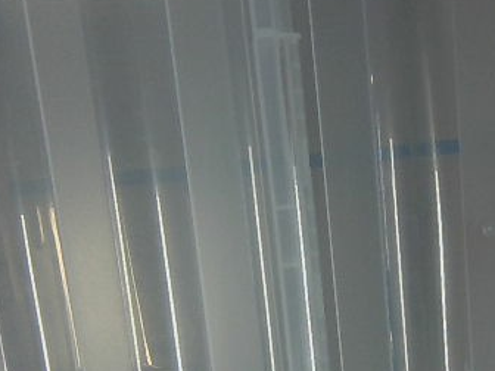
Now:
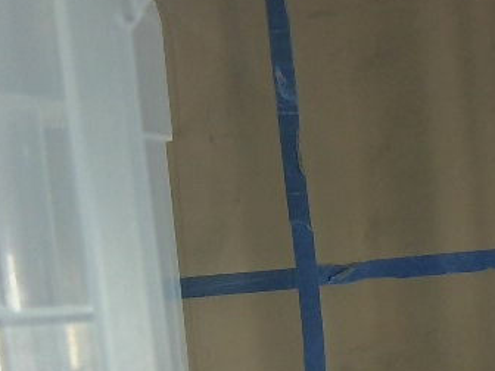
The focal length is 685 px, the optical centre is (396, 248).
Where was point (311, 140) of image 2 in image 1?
[367, 61]
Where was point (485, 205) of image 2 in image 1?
[483, 105]
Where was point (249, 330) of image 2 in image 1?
[326, 191]
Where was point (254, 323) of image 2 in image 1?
[329, 186]
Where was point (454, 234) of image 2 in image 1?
[463, 125]
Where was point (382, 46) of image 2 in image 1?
out of view
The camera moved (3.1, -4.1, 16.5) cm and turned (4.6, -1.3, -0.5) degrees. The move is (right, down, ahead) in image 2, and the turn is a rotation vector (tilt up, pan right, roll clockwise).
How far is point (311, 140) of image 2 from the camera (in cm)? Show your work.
In image 1: (367, 61)
Lens distortion: small
Without the rotation = (367, 61) rotated by (-4.6, 1.3, 0.5) degrees = (384, 119)
Parallax in x = 384 - 311 = 73 px
Pixels from centre = 384 - 396 = -12 px
Depth = (focal length × move right - pixels from centre × move ahead) / parallax = (685 × 3.1 - (-12) × 16.5) / 73 = (2123.5 - (-198)) / 73 = 2321.5 / 73 = 31.8 cm
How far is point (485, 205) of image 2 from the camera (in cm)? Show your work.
In image 1: (483, 105)
Lens distortion: small
Without the rotation = (483, 105) rotated by (-4.6, 1.3, 0.5) degrees = (499, 162)
Parallax in y = 162 - 205 = -43 px
Pixels from centre = 162 - 248 = -86 px
Depth = (focal length × move down - pixels from centre × move ahead) / parallax = (685 × (-4.1) - (-86) × 16.5) / (-43) = (-2808.5 - (-1419)) / (-43) = -1389.5 / (-43) = 32.3 cm
